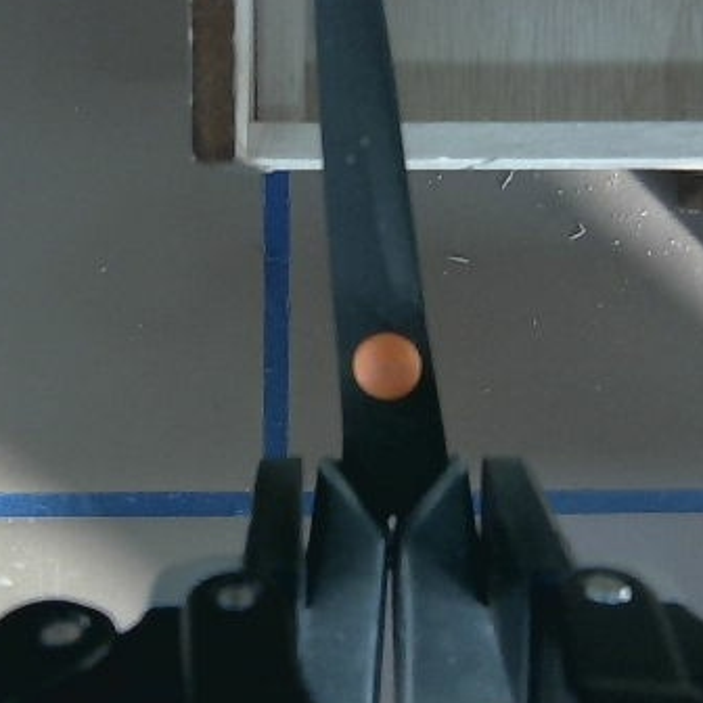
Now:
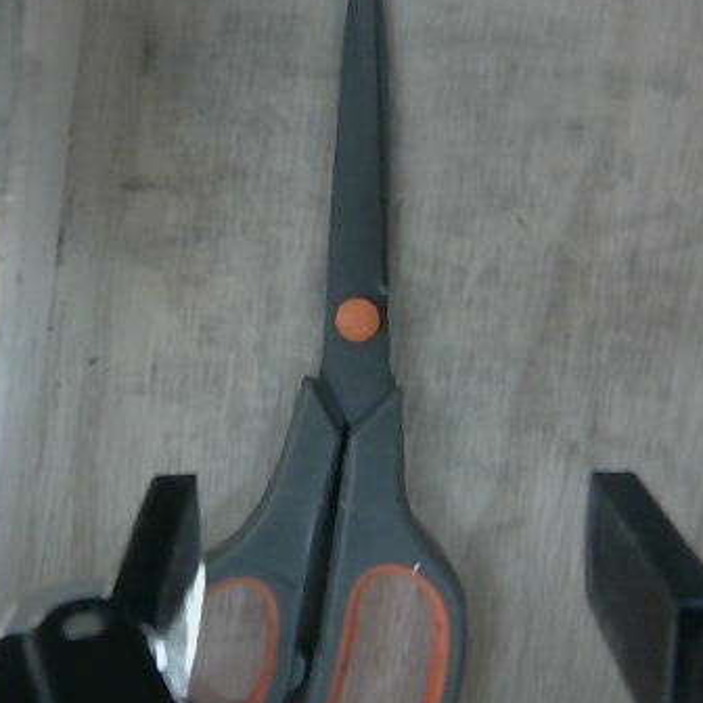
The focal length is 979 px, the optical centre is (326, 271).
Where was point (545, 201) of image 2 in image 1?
out of view
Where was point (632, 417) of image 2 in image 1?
out of view
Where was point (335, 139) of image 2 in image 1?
out of view
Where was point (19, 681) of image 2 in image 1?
on the gripper
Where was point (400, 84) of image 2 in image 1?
out of view
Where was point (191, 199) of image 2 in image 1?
out of view
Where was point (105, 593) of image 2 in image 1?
on the gripper
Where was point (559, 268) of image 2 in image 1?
out of view
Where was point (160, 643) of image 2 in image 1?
on the gripper
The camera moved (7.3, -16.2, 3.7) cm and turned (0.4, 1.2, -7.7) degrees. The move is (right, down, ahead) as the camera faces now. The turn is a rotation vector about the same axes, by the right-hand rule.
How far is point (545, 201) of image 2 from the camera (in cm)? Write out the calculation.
Match in image 1: out of view, so can't triangulate
Depth ≈ 21.9 cm
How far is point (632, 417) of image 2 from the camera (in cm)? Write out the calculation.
Match in image 1: out of view, so can't triangulate
Depth ≈ 22.2 cm
